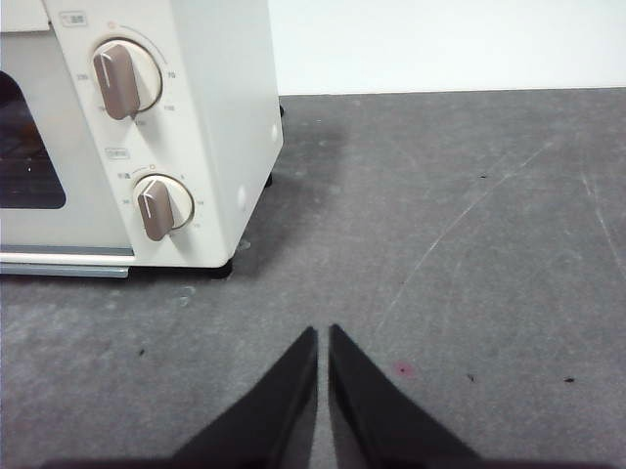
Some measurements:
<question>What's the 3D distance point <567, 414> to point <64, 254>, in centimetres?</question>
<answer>32.4 centimetres</answer>
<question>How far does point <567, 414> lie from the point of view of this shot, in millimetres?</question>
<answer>225 millimetres</answer>
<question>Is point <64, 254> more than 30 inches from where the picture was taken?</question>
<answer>no</answer>
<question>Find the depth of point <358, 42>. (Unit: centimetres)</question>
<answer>64.0 centimetres</answer>
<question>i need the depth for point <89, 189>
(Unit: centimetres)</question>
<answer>27.5 centimetres</answer>
